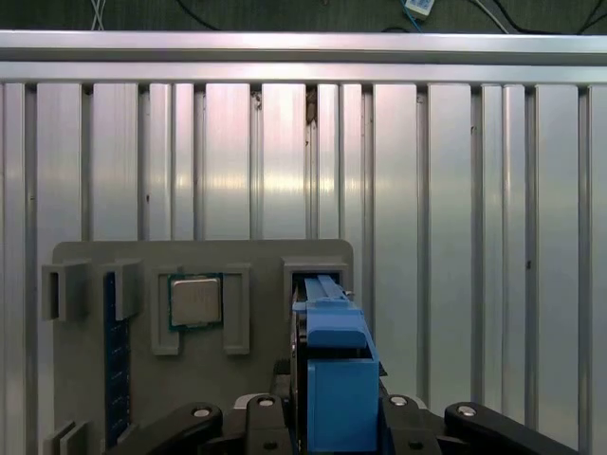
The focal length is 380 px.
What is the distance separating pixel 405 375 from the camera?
27.0cm

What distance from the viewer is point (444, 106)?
0.892ft

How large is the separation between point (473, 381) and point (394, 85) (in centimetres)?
22.3

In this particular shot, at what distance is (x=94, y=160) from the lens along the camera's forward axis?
0.267 metres

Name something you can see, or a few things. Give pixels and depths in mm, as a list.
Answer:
- processor chip (196, 301): 250 mm
- disk (337, 380): 111 mm

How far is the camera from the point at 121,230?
0.266 metres

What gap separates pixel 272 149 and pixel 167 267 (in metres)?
0.110

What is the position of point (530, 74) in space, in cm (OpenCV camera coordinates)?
(16.7, -11.5, 27.2)

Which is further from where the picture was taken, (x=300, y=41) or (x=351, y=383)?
(x=300, y=41)

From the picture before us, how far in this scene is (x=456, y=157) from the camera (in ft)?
0.893

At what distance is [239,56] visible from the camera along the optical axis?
273 mm

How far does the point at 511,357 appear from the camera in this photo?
0.272 m

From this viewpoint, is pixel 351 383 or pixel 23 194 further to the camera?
pixel 23 194

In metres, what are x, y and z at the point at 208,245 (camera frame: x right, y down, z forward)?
(-0.064, 0.010, 0.259)

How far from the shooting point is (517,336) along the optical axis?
0.272 m

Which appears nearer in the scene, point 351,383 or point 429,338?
point 351,383

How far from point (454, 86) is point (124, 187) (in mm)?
248

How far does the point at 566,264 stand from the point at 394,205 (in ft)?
0.445
